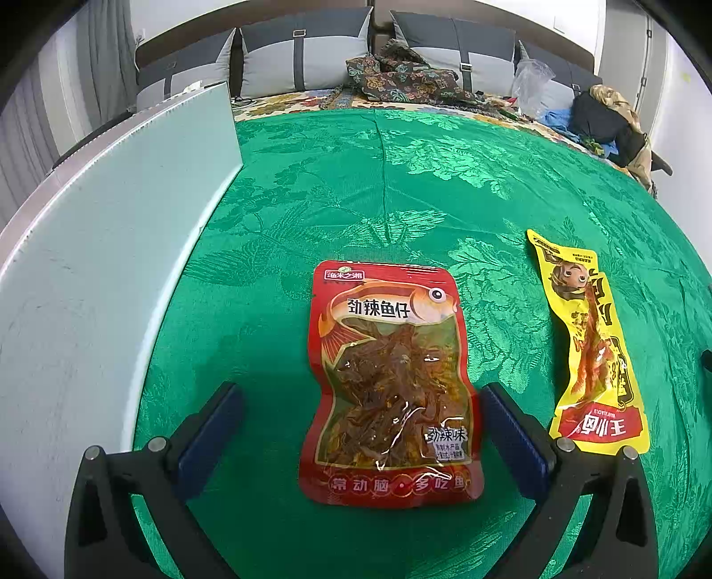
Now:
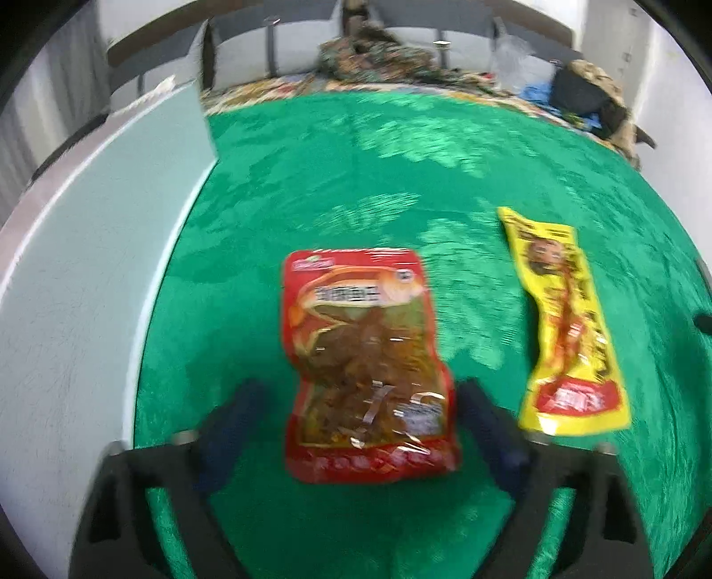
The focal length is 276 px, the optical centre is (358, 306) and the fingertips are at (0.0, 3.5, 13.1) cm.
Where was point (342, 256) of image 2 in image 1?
[373, 269]
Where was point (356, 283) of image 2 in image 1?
[387, 298]
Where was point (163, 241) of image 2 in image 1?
[182, 239]
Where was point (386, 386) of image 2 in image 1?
[413, 407]
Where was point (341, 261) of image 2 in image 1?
[372, 274]
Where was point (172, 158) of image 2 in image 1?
[199, 156]
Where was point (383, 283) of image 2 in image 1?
[414, 301]
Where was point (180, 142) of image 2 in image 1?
[207, 141]
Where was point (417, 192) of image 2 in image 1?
[445, 210]
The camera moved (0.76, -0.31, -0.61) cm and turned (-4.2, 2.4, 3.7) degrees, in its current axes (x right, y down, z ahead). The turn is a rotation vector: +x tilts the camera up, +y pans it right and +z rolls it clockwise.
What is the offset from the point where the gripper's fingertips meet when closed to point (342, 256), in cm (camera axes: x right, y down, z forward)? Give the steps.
Match in image 1: (373, 269)
Lens distortion: too large to triangulate
Estimated depth ≈ 14.6 cm
Right of the camera = (x - centre x) * depth / focal length = (342 - 358) * 14.6 / 276 = -0.8 cm
Down from the camera = (y - centre y) * depth / focal length = (256 - 306) * 14.6 / 276 = -2.6 cm
Offset = (right, down, depth) - fingertips = (-0.8, -2.6, 14.6) - (0.0, 3.5, 13.1) = (-0.8, -6.1, 1.5) cm
Would the fingertips close on that exact spot? no
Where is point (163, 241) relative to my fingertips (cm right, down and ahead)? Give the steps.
Match in image 1: (182, 239)
Lens distortion: too large to triangulate
Estimated depth ≈ 15.4 cm
Right of the camera ≈ -13.8 cm
Down from the camera ≈ -4.6 cm
Offset = (right, down, depth) - fingertips = (-13.8, -4.6, 15.4) - (0.0, 3.5, 13.1) = (-13.8, -8.1, 2.3) cm
Would the fingertips close on that exact spot? no
